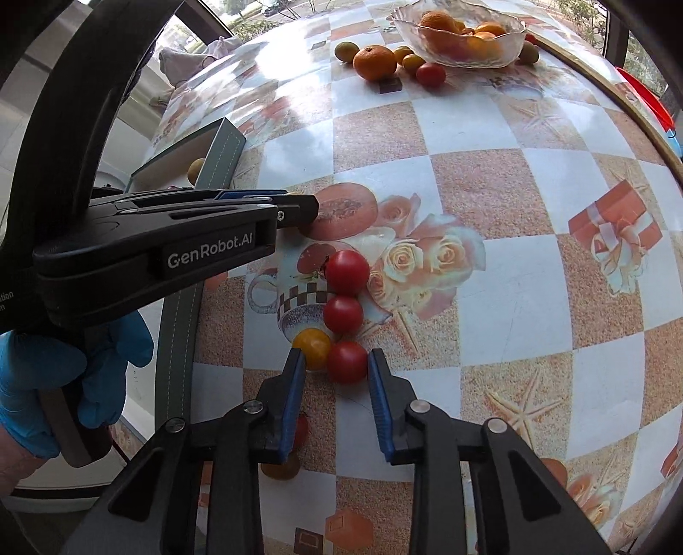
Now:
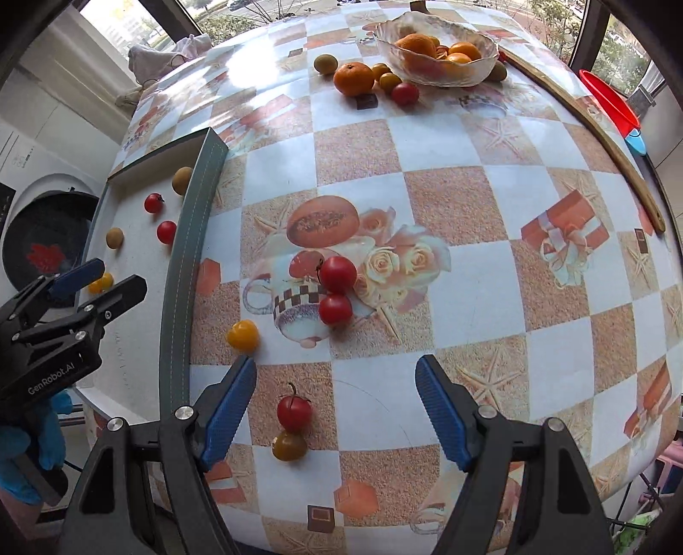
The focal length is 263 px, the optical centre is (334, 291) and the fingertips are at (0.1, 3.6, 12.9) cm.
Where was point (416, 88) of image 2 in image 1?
[442, 69]
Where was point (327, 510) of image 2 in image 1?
[316, 536]
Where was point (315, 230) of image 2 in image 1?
[328, 220]
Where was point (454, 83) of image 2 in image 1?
[482, 62]
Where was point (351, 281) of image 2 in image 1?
[364, 280]
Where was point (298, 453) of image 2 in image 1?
[290, 472]
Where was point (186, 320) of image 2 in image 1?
[191, 315]
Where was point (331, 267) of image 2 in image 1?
[339, 262]
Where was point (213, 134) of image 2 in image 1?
[228, 124]
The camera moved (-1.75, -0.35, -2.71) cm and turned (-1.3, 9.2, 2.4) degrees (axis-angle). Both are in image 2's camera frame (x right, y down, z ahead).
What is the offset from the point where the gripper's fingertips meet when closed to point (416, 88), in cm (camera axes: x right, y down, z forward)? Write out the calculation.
In image 1: (442, 69)
Lens distortion: too large to triangulate
Estimated depth ≈ 17.2 cm
Right of the camera ≈ 7.3 cm
Down from the camera ≈ -18.0 cm
Offset = (right, down, depth) − fingertips = (7.3, -18.0, 17.2) − (0.1, 3.6, 12.9) = (7.2, -21.6, 4.3) cm
If I closed now, would that point be between the fingertips? no
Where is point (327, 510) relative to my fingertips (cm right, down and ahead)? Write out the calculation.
In image 1: (316, 536)
Lens distortion: noticeable, but triangulation still works here
Corrected for the turn = (316, 536) rotated by (1.3, -9.2, -2.4) degrees = (284, 531)
Shift in x = 284 − 327 = -43 px
Pixels from centre = 284 − 334 = -50 px
Depth = (focal length × move right − pixels from centre × move ahead) / shift = (263 × (-1.75) − (-50) × (-2.71)) / (-43) = (-460.25 − 135.5) / (-43) = -595.75 / (-43) = 13.9 cm
Right of the camera ≈ -0.5 cm
Down from the camera ≈ 15.6 cm
Offset = (right, down, depth) − fingertips = (-0.5, 15.6, 13.9) − (0.1, 3.6, 12.9) = (-0.6, 12.0, 1.0) cm
If I closed now, would that point be between the fingertips? no
